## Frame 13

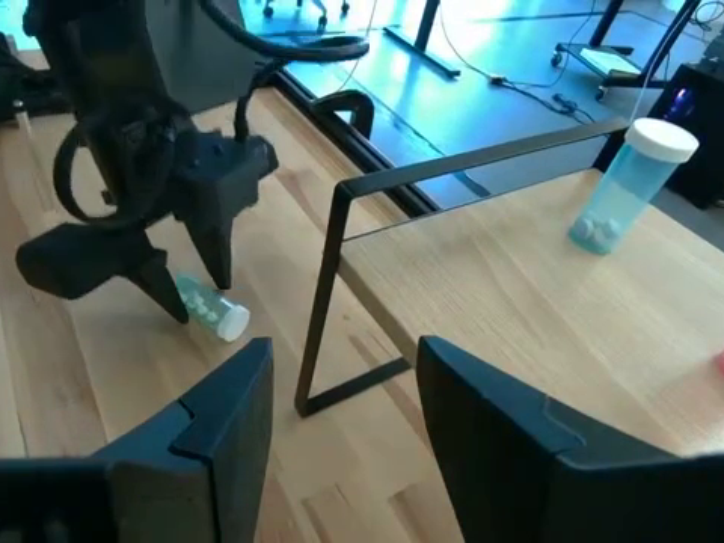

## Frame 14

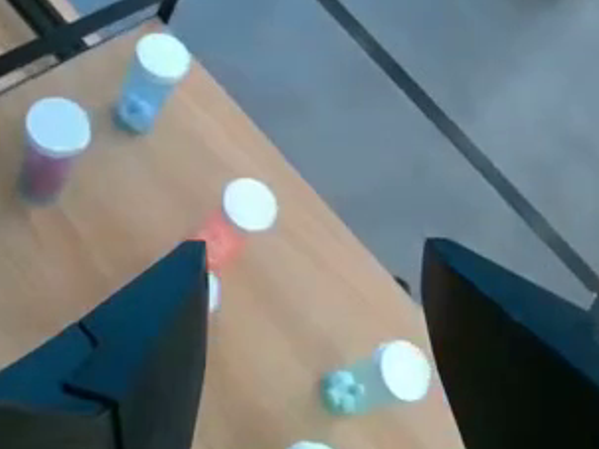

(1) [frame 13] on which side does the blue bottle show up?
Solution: Right
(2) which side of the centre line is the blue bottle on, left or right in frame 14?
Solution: Left
